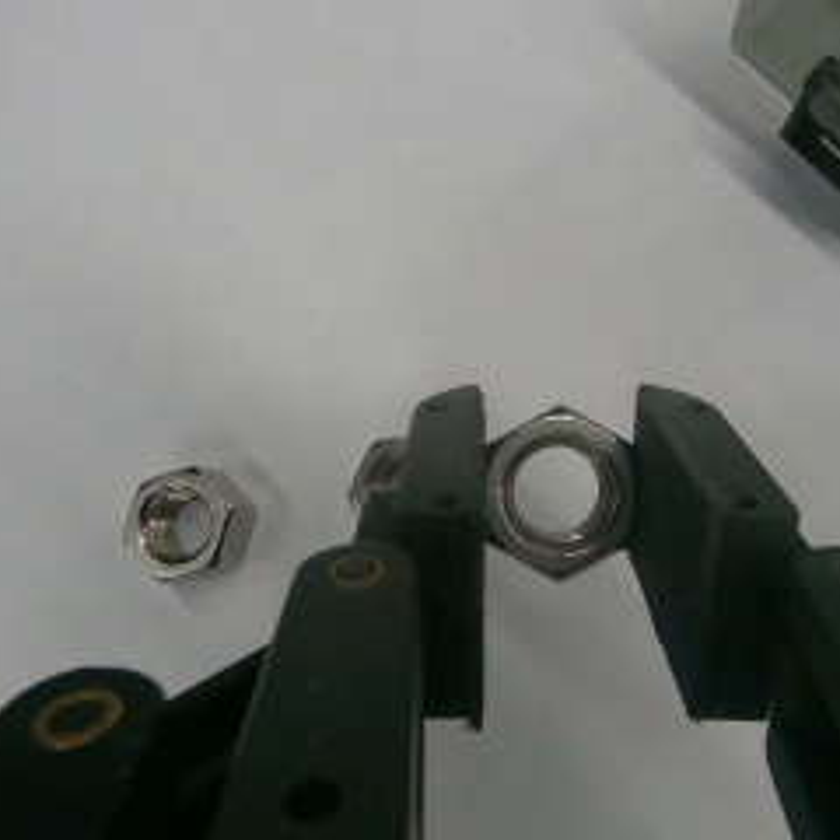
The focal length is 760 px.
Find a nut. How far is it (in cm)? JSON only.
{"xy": [176, 554], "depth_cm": 15.1}
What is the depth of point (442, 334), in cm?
15.9
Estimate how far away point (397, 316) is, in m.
0.161
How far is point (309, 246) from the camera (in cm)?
16.6
